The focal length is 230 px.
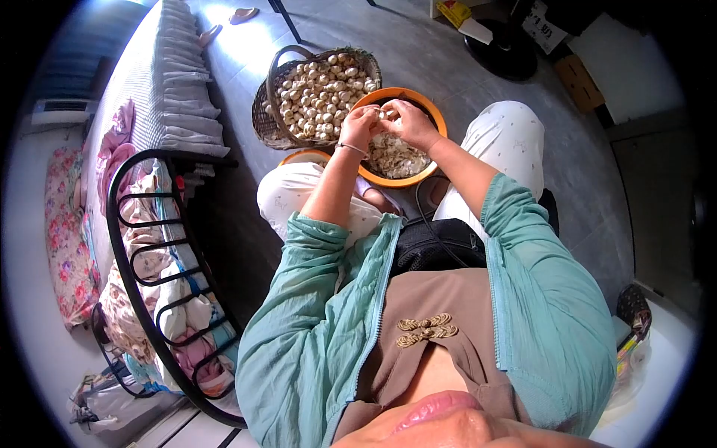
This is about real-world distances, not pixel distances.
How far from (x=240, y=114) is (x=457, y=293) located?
1.186 meters

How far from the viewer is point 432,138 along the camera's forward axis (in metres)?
0.375

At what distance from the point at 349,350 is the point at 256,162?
98.3cm

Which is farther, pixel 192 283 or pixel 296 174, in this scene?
pixel 192 283

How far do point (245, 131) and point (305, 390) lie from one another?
112.3 cm

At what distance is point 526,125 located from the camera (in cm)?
29.4

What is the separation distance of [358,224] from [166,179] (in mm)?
647

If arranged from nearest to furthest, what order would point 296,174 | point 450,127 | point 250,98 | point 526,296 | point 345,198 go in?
point 526,296
point 345,198
point 296,174
point 450,127
point 250,98

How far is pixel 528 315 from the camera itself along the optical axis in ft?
0.495

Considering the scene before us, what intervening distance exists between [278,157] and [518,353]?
3.422 ft

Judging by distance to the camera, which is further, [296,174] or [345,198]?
[296,174]

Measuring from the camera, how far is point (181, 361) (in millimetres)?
362

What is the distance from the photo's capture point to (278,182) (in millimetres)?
434

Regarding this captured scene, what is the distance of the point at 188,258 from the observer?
0.534 metres

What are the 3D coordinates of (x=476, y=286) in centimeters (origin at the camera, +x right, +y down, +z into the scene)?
(13.5, 6.3, 23.1)

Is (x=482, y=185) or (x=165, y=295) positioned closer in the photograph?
(x=482, y=185)

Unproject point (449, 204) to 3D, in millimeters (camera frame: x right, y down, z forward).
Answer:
(187, -56, 438)

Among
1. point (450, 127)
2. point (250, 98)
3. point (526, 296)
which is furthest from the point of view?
point (250, 98)

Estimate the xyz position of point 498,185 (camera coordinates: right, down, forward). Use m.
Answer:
(0.222, -0.072, 0.309)

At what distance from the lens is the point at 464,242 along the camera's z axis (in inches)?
13.72

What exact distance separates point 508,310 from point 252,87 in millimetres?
1265

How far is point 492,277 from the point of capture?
220 mm

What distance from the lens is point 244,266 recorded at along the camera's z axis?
3.267 ft
